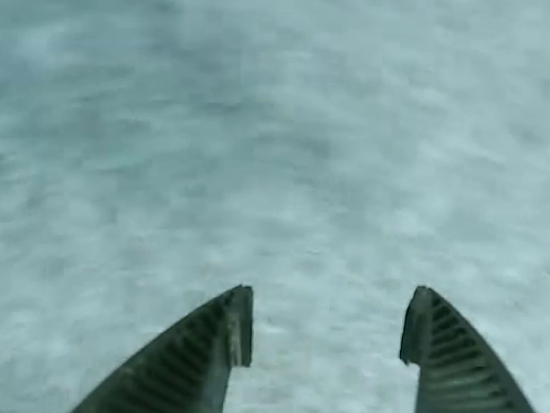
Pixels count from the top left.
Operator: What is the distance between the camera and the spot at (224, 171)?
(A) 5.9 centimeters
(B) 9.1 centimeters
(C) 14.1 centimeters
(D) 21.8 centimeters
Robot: C
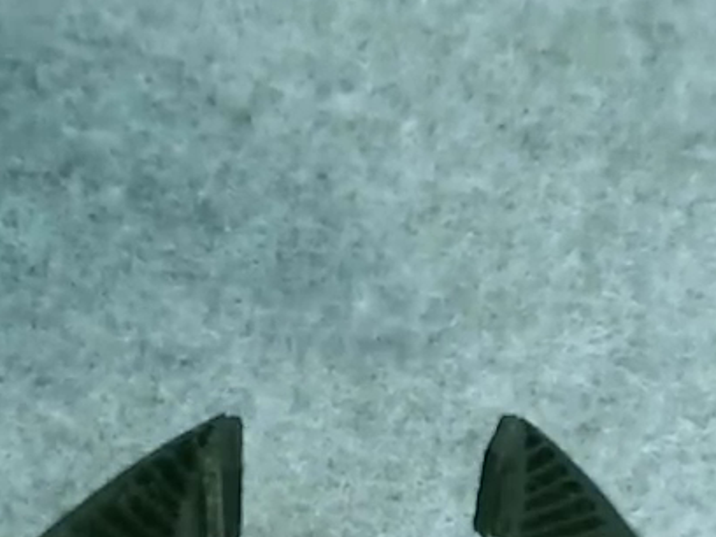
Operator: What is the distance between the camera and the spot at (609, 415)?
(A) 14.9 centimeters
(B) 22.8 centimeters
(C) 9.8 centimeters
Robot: A
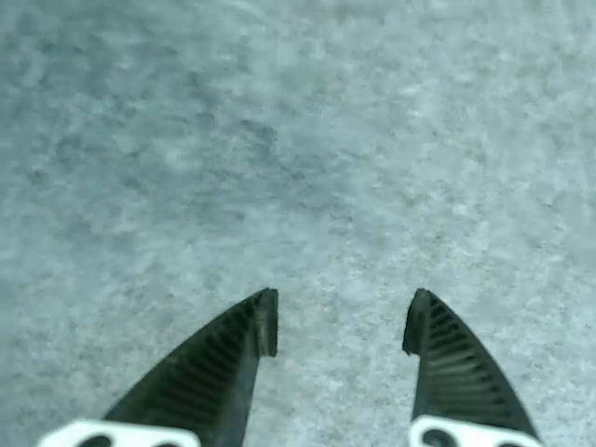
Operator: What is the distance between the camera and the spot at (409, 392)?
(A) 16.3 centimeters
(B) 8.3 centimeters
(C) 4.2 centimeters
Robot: A
